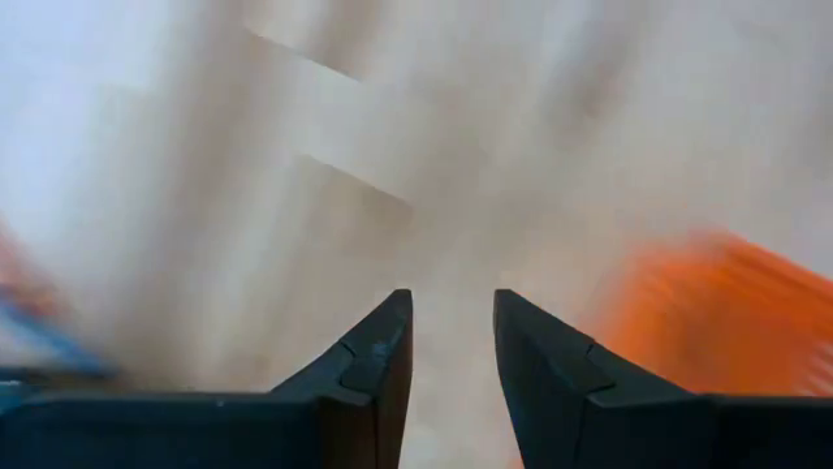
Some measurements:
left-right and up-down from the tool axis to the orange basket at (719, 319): 12.5 cm to the right, 4.3 cm down.
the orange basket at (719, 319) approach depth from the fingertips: 6.8 cm.
